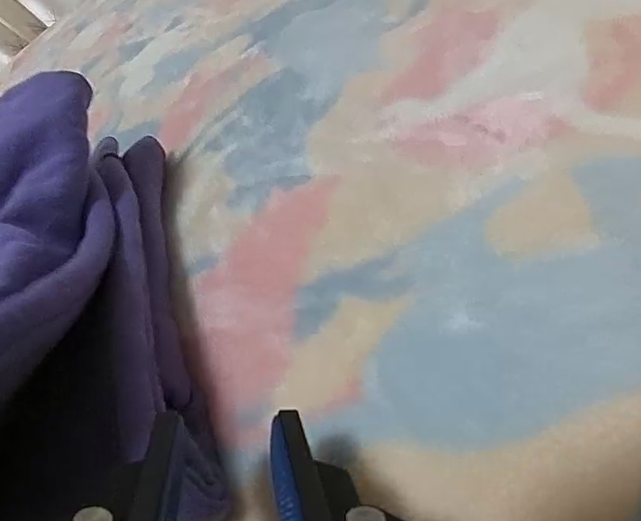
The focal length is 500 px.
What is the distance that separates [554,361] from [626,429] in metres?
0.027

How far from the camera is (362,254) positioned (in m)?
0.176

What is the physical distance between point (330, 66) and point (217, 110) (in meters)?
0.085

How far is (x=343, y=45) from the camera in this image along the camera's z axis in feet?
0.889

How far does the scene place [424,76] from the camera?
0.216m

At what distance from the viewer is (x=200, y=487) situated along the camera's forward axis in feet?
0.421

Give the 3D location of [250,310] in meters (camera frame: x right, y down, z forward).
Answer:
(-0.027, 0.019, 0.188)

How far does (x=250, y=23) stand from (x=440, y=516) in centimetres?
37.3

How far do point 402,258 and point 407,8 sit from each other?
17.7cm

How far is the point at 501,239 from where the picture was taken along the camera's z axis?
5.76 inches

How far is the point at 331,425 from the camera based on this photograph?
0.460 ft

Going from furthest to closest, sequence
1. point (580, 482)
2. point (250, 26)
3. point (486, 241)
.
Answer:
point (250, 26) > point (486, 241) > point (580, 482)

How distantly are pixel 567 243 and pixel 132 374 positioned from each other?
0.144 meters

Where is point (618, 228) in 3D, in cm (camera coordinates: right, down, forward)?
(8.7, -1.0, 12.4)

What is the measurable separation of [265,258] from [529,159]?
110 mm

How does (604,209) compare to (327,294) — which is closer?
(604,209)

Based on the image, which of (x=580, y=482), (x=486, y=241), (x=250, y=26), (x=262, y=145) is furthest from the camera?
(x=250, y=26)

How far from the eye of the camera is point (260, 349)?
174 mm

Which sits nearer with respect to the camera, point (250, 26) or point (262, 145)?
point (262, 145)

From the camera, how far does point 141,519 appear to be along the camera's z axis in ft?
0.236

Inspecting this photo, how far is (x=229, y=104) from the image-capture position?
0.302 m

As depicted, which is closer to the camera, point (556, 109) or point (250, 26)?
point (556, 109)

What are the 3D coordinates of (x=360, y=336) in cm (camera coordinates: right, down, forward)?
(1.3, 2.4, 15.5)
